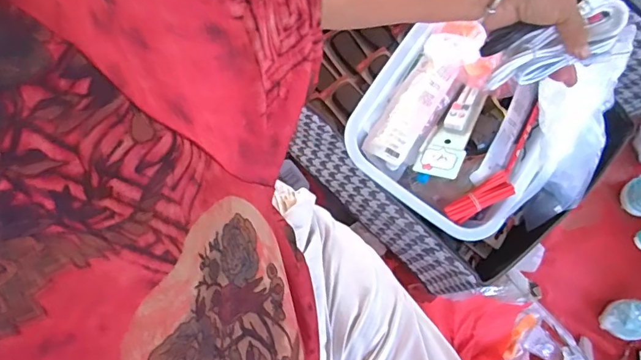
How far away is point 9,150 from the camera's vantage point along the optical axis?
0.380 feet

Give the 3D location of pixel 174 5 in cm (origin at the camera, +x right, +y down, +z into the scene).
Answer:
(-5.6, -6.7, 18.1)

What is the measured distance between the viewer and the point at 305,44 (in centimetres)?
28.1

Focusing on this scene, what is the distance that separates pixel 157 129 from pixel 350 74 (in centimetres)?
56.2

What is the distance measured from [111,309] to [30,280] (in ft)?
0.107

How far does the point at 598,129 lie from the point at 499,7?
0.211 m

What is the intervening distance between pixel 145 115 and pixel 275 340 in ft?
0.441

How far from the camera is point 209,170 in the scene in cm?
18.7

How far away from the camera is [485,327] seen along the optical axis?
0.727 metres

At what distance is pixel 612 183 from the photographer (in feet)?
2.726

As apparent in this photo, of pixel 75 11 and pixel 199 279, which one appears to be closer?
pixel 75 11

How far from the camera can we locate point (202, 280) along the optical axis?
7.22 inches

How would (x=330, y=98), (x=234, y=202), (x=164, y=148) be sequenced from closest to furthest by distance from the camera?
(x=164, y=148), (x=234, y=202), (x=330, y=98)

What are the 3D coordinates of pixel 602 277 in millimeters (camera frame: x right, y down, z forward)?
(512, 178, 799)

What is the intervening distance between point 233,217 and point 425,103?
384 mm

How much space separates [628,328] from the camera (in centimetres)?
73.2

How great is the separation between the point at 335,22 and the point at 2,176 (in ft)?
0.854

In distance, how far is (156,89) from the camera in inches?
6.26

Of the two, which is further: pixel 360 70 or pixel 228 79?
pixel 360 70

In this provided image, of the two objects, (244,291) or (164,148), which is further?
(244,291)

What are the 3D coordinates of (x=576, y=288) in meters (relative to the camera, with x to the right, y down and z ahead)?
(0.464, 0.198, 0.798)

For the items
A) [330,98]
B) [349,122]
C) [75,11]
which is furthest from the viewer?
[330,98]

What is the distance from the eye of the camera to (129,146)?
0.487ft
